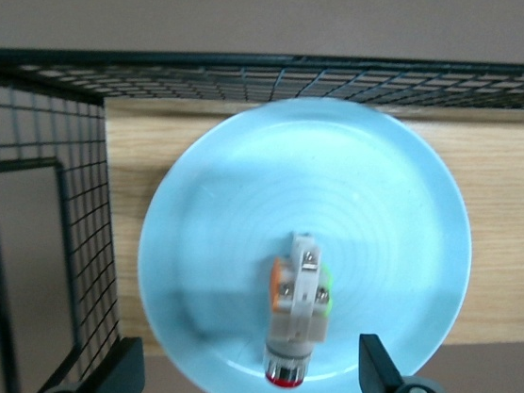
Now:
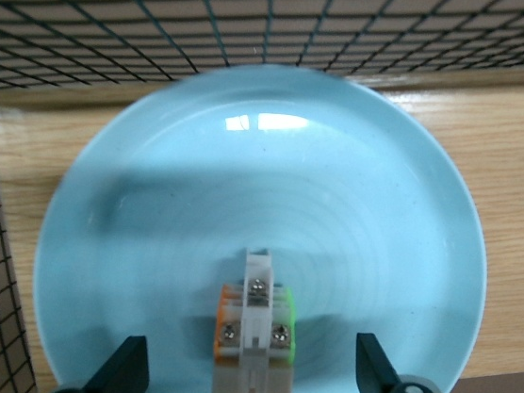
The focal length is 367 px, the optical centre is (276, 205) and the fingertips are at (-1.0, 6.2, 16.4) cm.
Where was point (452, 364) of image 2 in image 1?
[438, 333]
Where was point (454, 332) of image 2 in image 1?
[442, 306]
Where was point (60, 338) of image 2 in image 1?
[153, 290]
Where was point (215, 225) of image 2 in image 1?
[271, 212]
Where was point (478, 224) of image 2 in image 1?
[467, 226]
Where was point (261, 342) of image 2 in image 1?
[308, 298]
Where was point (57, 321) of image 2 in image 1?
[152, 277]
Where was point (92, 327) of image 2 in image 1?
[174, 284]
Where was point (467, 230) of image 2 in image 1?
[459, 229]
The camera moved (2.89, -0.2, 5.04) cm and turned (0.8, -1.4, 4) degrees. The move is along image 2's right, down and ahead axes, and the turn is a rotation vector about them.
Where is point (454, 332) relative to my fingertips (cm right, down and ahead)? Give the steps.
In image 1: (442, 306)
Lens distortion: small
With the camera's turn undone = (442, 306) rotated by (-0.8, 1.4, -4) degrees = (461, 300)
Disparity in y = 300 - 332 = -32 px
Pixels from centre = 300 - 205 = 95 px
Depth = (focal length × move down - pixels from centre × move ahead) / disparity = (367 × (-0.2) - 95 × 5.04) / (-32) = (-73.4 - 478.8) / (-32) = -552.2 / (-32) = 17.3 cm
Right of the camera ≈ 8.5 cm
Down from the camera ≈ 6.0 cm
From the fingertips = (right, down, depth) - fingertips = (8.5, 6.0, 17.3) - (-1.0, 6.2, 16.4) = (9.5, -0.2, 0.9) cm
Between the fingers? no
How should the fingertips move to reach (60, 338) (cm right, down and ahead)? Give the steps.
In image 1: (153, 290)
Lens distortion: small
With the camera's turn undone = (153, 290) rotated by (-0.8, 1.4, -4) degrees = (169, 303)
Disparity in x = 169 - 60 = 109 px
Pixels from centre = 169 - 276 = -107 px
Depth = (focal length × move right - pixels from centre × move ahead) / disparity = (367 × 2.89 - (-107) × 5.04) / 109 = (1060.63 - (-539.28)) / 109 = 1599.91 / 109 = 14.7 cm
Right of the camera ≈ -8.8 cm
Down from the camera ≈ 5.4 cm
From the fingertips = (right, down, depth) - fingertips = (-8.8, 5.4, 14.7) - (-1.0, 6.2, 16.4) = (-7.8, -0.8, -1.7) cm
Between the fingers? no
